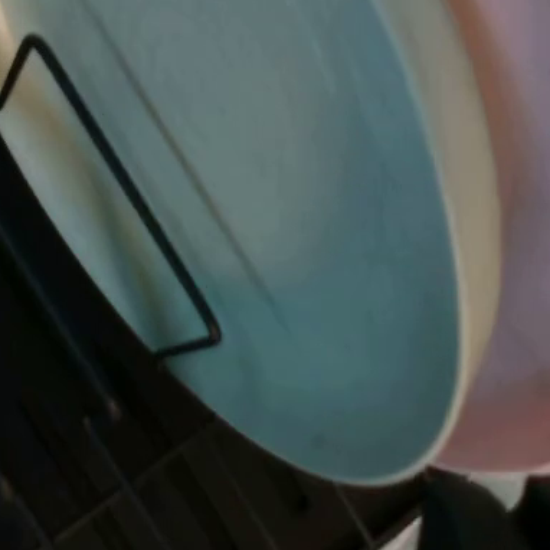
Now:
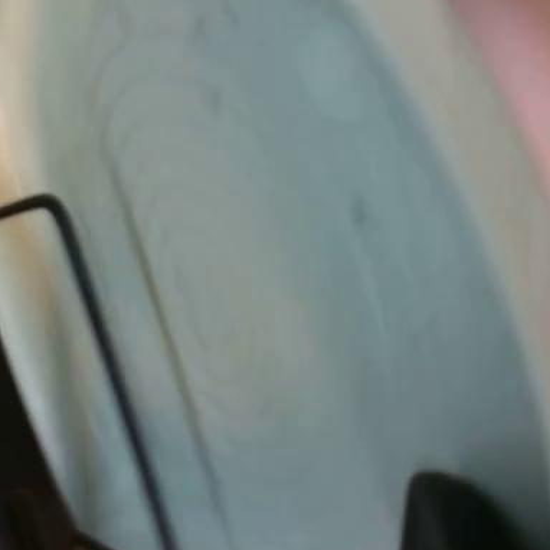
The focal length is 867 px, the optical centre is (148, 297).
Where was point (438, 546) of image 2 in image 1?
on the gripper
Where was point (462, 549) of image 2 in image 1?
on the gripper
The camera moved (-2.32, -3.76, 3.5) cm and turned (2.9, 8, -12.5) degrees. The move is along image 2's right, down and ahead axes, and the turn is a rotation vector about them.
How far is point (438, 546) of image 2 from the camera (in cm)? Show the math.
In image 1: it moves with the camera, so can't triangulate
Estimated depth ≈ 9.4 cm
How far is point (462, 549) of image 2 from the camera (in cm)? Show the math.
In image 1: it moves with the camera, so can't triangulate
Estimated depth ≈ 9.2 cm
